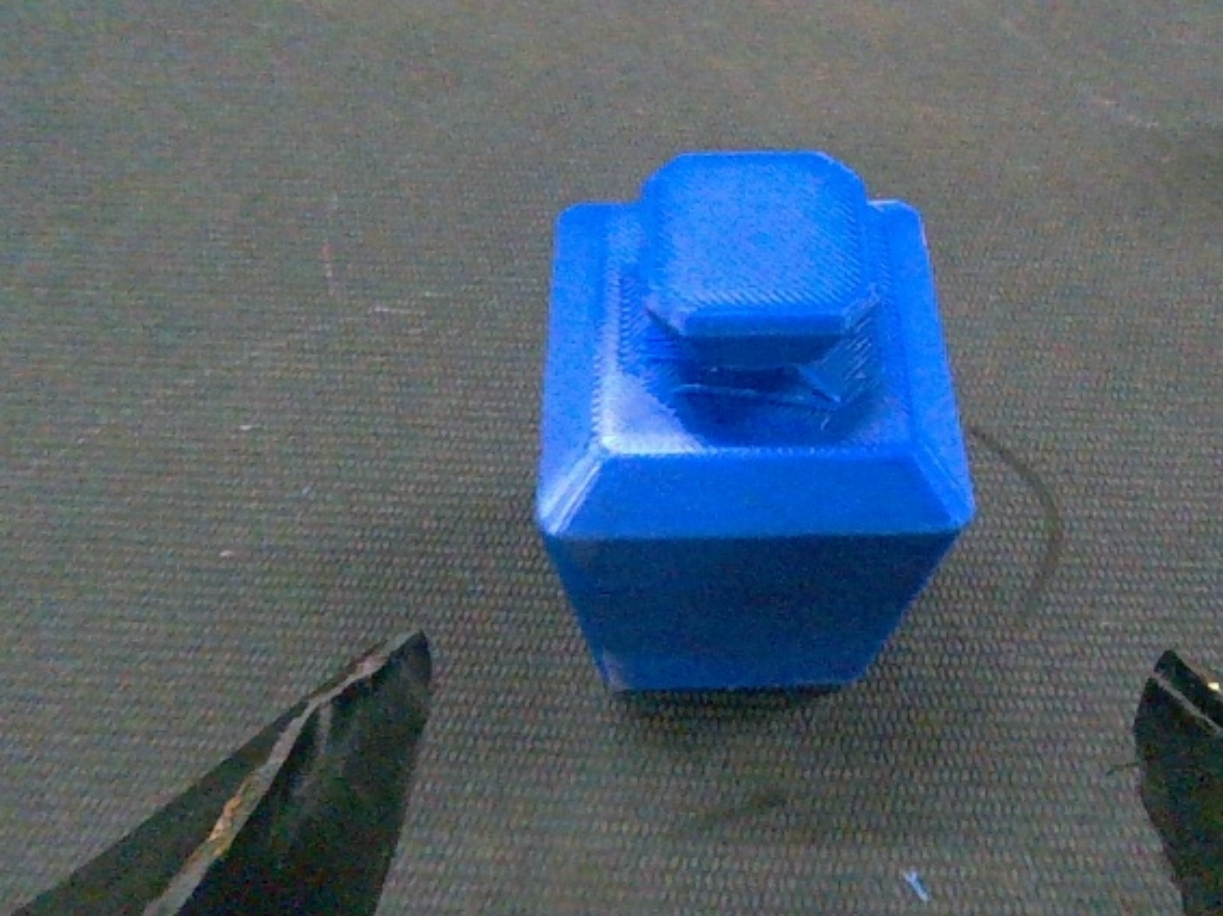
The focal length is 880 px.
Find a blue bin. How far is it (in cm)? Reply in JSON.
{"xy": [757, 493], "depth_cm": 9.2}
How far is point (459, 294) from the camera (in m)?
0.19
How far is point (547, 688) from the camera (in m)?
0.15
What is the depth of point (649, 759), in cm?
14.8
